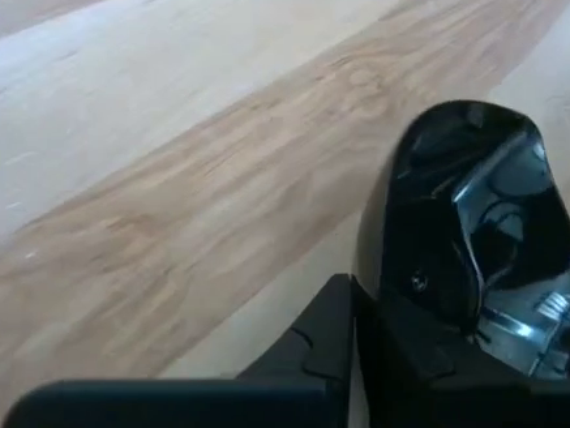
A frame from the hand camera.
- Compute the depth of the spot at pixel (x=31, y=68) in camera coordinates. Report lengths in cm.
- 11.2 cm
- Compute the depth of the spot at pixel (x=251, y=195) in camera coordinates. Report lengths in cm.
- 11.9 cm
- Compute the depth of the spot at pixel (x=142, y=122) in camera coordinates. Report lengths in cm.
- 11.6 cm
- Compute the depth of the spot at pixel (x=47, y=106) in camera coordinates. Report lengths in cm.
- 11.0 cm
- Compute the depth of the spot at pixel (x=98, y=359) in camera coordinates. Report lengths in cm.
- 9.8 cm
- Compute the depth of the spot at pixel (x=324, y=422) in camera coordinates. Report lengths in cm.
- 3.6 cm
